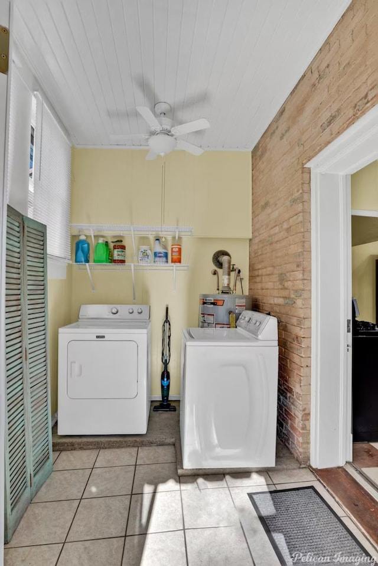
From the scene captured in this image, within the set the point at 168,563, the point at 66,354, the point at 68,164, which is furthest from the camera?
the point at 68,164

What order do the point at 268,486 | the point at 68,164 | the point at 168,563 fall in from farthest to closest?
the point at 68,164
the point at 268,486
the point at 168,563

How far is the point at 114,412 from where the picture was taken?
2.42m

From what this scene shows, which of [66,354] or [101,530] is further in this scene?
[66,354]

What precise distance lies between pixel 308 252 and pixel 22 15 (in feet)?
7.43

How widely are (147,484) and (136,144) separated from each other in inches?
119

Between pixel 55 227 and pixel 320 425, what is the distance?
2650mm

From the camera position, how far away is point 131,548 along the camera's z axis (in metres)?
1.48

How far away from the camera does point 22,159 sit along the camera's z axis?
6.84ft

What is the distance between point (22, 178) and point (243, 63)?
67.9 inches

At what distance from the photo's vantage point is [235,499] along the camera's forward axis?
1818 mm

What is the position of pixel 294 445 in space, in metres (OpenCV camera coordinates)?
(0.77, 1.19, 2.22)

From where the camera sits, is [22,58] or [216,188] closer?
[22,58]

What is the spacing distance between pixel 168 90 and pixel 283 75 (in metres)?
0.87

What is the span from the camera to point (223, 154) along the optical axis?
3342mm

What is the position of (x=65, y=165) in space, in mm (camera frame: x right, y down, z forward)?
(-1223, -1161, 3004)

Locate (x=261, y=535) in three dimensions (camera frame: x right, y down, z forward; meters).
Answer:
(0.37, 1.29, 1.55)

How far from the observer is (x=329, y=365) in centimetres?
206

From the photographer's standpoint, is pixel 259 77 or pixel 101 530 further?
pixel 259 77

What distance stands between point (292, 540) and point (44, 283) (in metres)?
2.09

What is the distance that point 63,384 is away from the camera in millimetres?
2377

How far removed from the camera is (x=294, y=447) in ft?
7.27

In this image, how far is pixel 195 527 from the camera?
1611 millimetres
